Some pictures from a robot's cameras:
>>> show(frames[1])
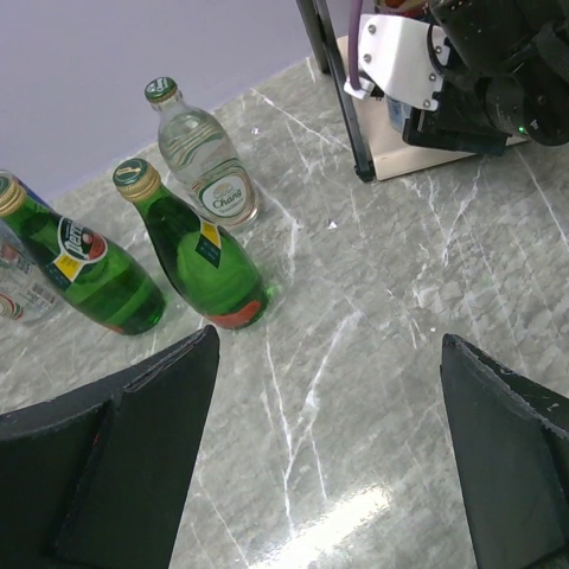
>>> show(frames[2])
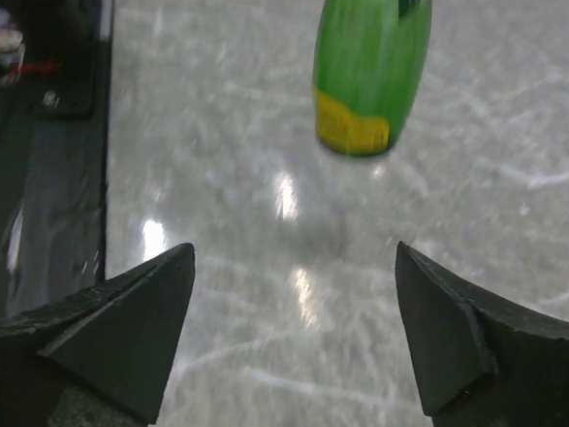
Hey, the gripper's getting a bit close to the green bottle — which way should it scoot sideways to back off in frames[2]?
Left
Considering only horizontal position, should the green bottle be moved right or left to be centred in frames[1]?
Right
